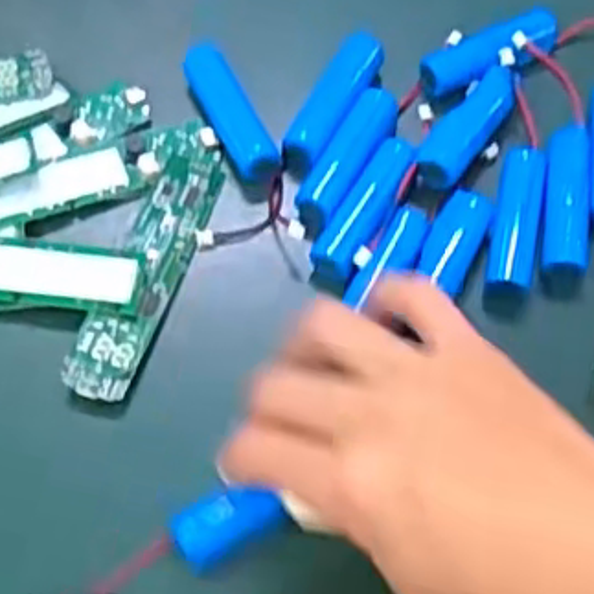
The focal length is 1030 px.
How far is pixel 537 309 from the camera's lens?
1.397ft

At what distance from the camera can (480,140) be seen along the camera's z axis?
1.446 feet

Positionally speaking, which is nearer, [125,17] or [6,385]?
[6,385]

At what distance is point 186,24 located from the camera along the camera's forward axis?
49.4cm

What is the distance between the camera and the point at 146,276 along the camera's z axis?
41.7cm

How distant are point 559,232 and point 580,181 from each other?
2.7 cm

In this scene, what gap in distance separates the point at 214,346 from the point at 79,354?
5.3cm

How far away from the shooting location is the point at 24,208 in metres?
0.43

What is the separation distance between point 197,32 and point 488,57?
0.462 ft

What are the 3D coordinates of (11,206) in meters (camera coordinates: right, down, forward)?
(-0.118, -0.038, 0.432)

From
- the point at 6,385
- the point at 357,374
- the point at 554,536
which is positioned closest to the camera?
the point at 554,536

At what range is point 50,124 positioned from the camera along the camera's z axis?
450 mm

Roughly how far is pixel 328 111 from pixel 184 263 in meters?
0.09

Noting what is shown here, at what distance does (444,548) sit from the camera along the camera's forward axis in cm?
29.6

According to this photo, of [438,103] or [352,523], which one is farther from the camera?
[438,103]

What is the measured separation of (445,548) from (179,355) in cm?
15.5

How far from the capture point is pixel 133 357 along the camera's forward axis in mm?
405

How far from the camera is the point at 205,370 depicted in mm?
416

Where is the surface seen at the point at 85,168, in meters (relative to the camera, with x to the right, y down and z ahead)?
(-0.090, -0.055, 0.443)

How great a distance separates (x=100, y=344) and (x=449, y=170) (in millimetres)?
160

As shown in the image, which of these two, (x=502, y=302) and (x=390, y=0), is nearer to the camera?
(x=502, y=302)

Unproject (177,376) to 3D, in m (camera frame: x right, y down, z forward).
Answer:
(-0.047, 0.031, 0.413)

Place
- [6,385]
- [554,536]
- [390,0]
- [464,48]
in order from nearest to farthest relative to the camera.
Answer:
1. [554,536]
2. [6,385]
3. [464,48]
4. [390,0]
